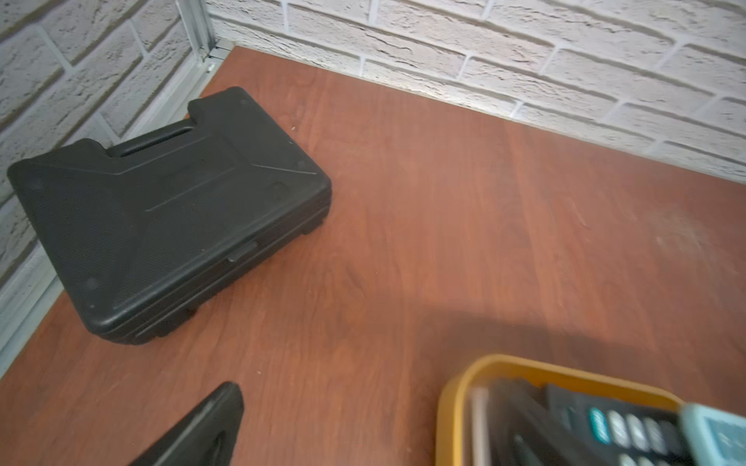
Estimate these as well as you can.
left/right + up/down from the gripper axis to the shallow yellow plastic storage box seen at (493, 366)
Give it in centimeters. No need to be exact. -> right: 11, down: 10
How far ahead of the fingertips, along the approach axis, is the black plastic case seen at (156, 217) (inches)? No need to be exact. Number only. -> 6
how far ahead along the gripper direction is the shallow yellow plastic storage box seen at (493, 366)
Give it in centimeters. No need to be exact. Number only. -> 9
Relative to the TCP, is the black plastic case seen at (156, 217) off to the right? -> no
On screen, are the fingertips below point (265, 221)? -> yes
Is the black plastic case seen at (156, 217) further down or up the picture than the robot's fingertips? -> up
